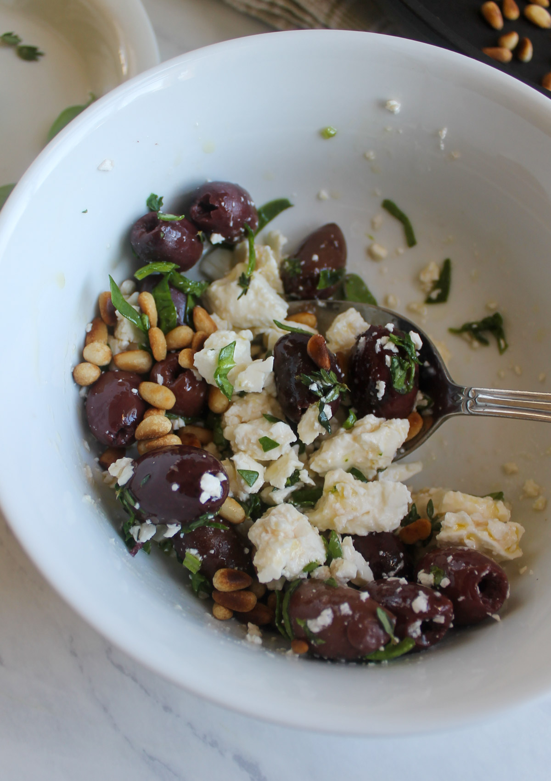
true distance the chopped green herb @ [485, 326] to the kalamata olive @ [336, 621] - 9.2 cm
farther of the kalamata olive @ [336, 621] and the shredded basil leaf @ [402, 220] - the shredded basil leaf
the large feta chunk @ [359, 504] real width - 1.2 cm
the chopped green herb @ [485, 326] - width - 0.8 cm
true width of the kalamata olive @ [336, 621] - 1.5 cm
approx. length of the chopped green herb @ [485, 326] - 1.5 cm
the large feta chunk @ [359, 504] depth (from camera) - 17.7 cm
